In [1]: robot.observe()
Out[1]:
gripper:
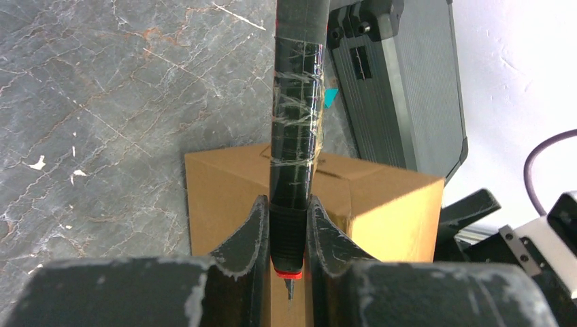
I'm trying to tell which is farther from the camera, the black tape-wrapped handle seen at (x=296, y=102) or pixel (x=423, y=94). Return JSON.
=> {"value": "pixel (x=423, y=94)"}
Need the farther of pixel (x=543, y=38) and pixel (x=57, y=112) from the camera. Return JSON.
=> {"value": "pixel (x=543, y=38)"}
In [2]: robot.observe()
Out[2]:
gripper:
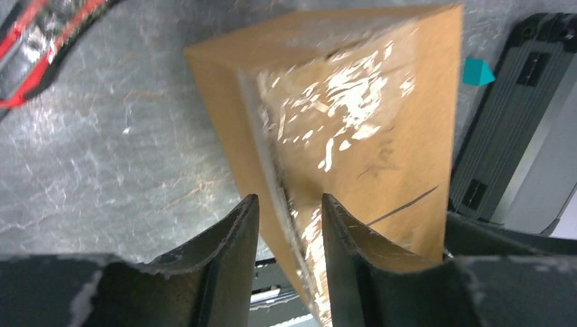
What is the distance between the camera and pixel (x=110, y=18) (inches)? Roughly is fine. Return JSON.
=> {"value_in": 8}
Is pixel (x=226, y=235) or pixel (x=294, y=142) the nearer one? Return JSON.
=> {"value": "pixel (x=226, y=235)"}
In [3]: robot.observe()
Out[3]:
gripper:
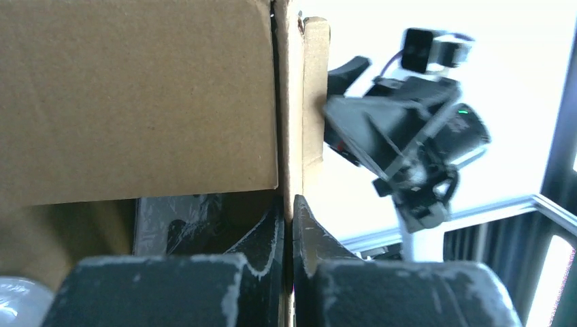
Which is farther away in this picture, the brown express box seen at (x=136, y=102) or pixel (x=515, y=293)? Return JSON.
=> {"value": "pixel (x=515, y=293)"}
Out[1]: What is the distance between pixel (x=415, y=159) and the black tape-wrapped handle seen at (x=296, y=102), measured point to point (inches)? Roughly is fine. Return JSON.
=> {"value_in": 15}
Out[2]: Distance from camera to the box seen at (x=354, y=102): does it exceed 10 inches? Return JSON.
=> {"value": false}
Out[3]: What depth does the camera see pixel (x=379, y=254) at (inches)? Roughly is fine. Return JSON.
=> {"value_in": 30}
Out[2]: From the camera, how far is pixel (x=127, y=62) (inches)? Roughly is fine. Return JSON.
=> {"value_in": 9}
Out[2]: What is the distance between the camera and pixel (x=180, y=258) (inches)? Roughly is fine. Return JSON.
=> {"value_in": 3}
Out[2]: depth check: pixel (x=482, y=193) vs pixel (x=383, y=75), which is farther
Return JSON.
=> {"value": "pixel (x=482, y=193)"}
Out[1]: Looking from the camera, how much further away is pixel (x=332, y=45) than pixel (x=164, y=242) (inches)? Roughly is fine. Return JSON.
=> {"value_in": 5}
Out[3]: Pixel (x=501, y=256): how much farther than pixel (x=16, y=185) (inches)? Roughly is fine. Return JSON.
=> {"value_in": 103}
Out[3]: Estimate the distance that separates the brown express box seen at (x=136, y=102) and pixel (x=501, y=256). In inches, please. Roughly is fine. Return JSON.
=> {"value_in": 135}
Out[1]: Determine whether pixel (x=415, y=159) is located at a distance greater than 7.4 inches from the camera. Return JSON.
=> {"value": true}
